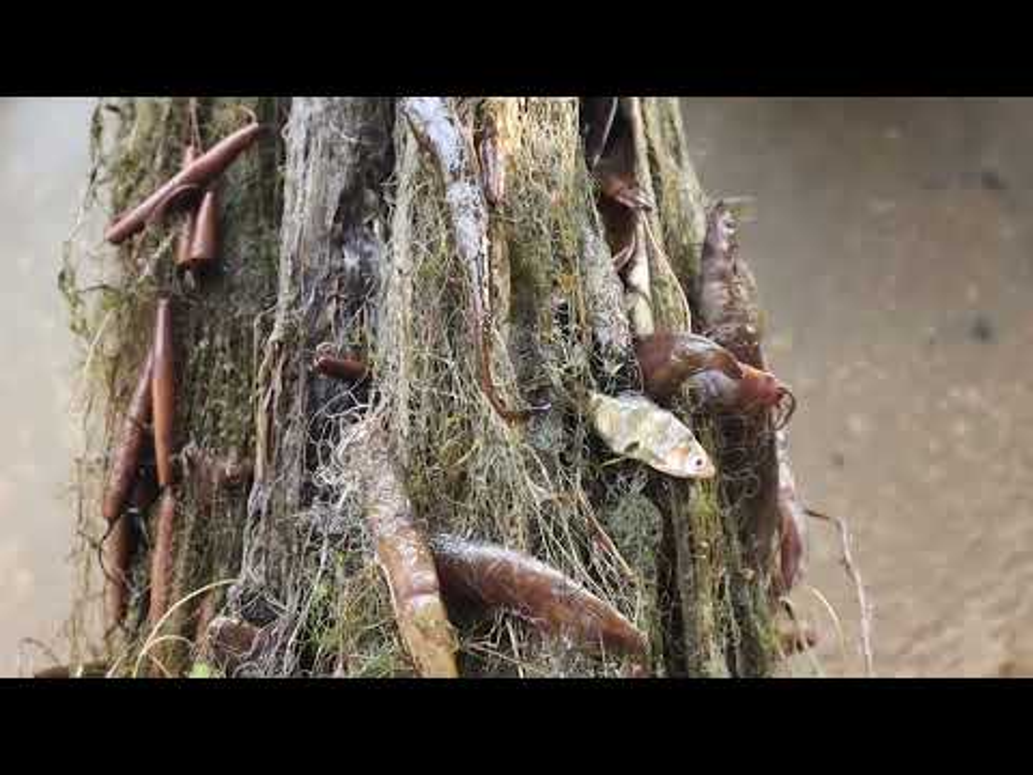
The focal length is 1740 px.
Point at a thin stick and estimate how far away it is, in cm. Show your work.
Pixel: (857, 586)
Opposite edges: (833, 517), (874, 677)
Apparent size = √((874 − 833)² + (677 − 517)²) = 165 px
True size ≈ 6.1 cm
Depth = focal length × true size ÷ apparent size = 1740 × 6.1 ÷ 165 = 64.3 cm
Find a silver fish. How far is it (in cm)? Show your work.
Pixel: (648, 435)
Opposite edges: (590, 401), (715, 472)
Apparent size = √((715 − 590)² + (472 − 401)²) = 144 px
True size ≈ 5.0 cm
Depth = focal length × true size ÷ apparent size = 1740 × 5.0 ÷ 144 = 60.4 cm
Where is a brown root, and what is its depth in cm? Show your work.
Pixel: (405, 562)
Opposite edges: (366, 427), (442, 677)
Apparent size = √((442 − 366)² + (677 − 427)²) = 261 px
True size ≈ 8.7 cm
Depth = focal length × true size ÷ apparent size = 1740 × 8.7 ÷ 261 = 58.0 cm
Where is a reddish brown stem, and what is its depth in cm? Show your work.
Pixel: (532, 595)
Opposite edges: (431, 547), (644, 644)
Apparent size = √((644 − 431)² + (644 − 547)²) = 234 px
True size ≈ 7.8 cm
Depth = focal length × true size ÷ apparent size = 1740 × 7.8 ÷ 234 = 58.0 cm
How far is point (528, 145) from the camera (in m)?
0.648
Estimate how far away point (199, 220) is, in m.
0.749
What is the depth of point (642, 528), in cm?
61.9
